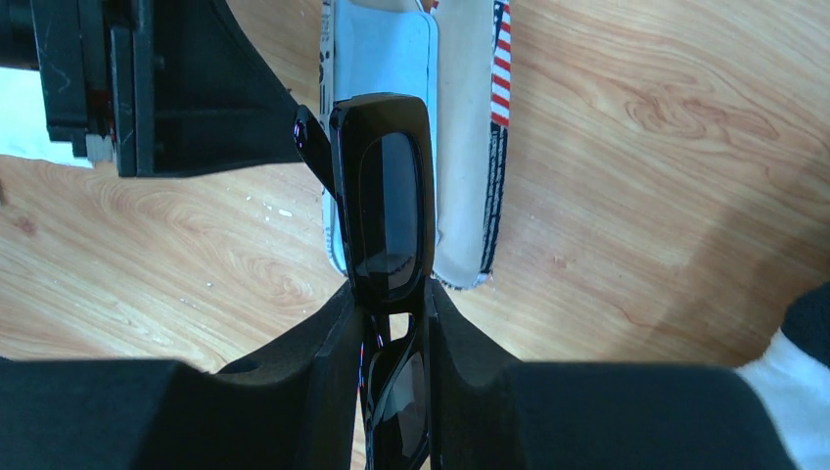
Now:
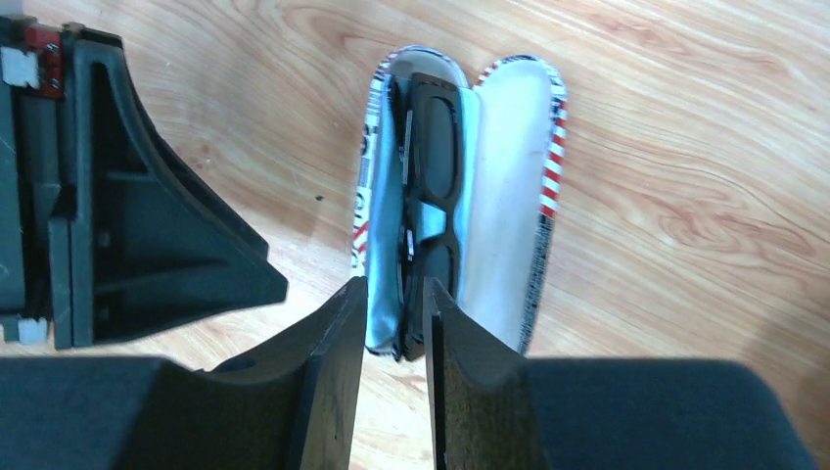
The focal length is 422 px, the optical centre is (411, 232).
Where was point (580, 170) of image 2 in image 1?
[547, 55]
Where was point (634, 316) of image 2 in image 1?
[599, 205]
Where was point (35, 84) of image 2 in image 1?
out of view
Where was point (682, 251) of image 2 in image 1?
[647, 137]
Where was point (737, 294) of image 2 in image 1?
[700, 181]
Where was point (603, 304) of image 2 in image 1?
[568, 193]
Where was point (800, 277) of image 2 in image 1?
[762, 162]
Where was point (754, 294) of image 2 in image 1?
[717, 180]
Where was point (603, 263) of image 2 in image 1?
[568, 152]
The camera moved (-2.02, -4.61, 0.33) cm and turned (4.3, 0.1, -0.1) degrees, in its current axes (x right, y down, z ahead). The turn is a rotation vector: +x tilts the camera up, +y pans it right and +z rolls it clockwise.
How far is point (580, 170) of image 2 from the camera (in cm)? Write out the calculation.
In image 1: (547, 55)
Lens distortion: small
Without the rotation = (547, 55) rotated by (-4.3, -0.1, 0.1) degrees = (543, 91)
Shift in y = 91 - 170 = -79 px
Pixels from centre = 91 - 232 = -141 px
Depth = (focal length * move down - pixels from centre * move ahead) / shift = (422 * (-4.61) - (-141) * 0.33) / (-79) = (-1945.42 - (-46.53)) / (-79) = -1898.89 / (-79) = 24.0 cm
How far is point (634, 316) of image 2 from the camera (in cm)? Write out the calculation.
In image 1: (599, 205)
Lens distortion: small
Without the rotation = (599, 205) rotated by (-4.3, -0.1, 0.1) degrees = (598, 237)
Shift in y = 237 - 316 = -79 px
Pixels from centre = 237 - 232 = 5 px
Depth = (focal length * move down - pixels from centre * move ahead) / shift = (422 * (-4.61) - 5 * 0.33) / (-79) = (-1945.42 - 1.65) / (-79) = -1947.07 / (-79) = 24.6 cm
